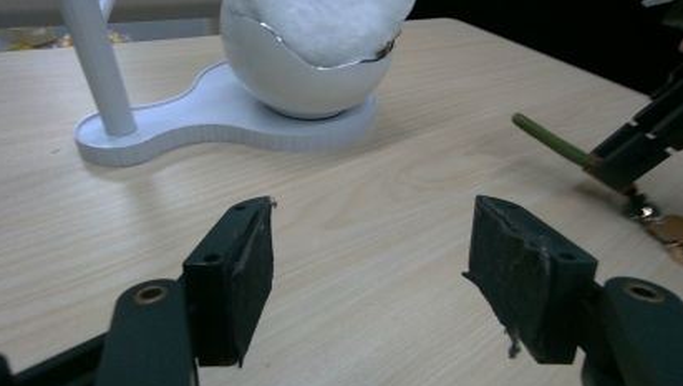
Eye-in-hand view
Q1. Estimate depth: the surface at x=277, y=337.
A1. 16.8 centimetres.

Q2. Checking: how far is the surface at x=658, y=136 from the surface at x=312, y=332?
A2. 24.8 centimetres.

Q3. Could you tell me how far apart the surface at x=327, y=139 and the surface at x=40, y=333 really are?
A3. 20.7 centimetres.

Q4. Where along the depth axis is the surface at x=658, y=136, counting from the camera?
A4. 22.9 centimetres.

Q5. Which is closer to where the photo was taken from, the surface at x=327, y=139 or the surface at x=148, y=257?
A5. The surface at x=148, y=257.

